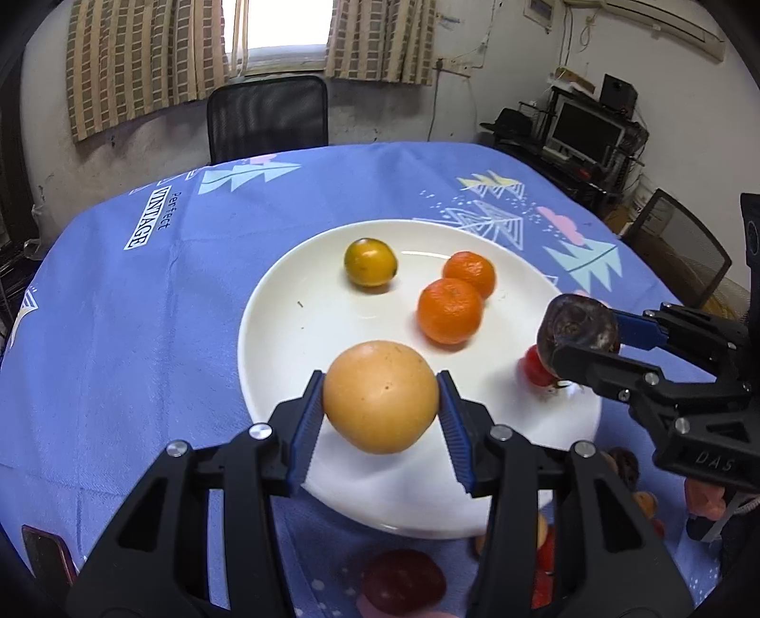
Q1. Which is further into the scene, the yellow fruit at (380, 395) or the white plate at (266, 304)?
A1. white plate

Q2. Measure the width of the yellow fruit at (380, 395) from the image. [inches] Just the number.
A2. 1.7

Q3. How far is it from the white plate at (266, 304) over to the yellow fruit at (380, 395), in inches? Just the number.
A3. 4.8

